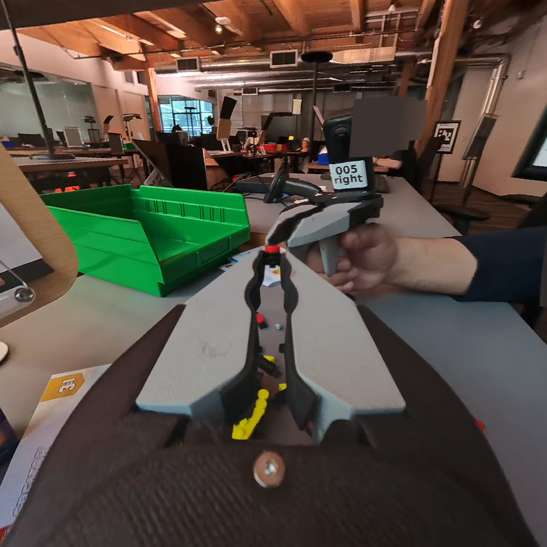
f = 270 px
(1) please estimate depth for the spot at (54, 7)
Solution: 150.2 in
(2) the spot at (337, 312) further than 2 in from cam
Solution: yep
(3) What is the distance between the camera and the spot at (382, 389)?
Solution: 2.6 in
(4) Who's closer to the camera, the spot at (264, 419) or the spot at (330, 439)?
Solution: the spot at (330, 439)
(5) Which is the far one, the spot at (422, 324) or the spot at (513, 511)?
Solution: the spot at (422, 324)
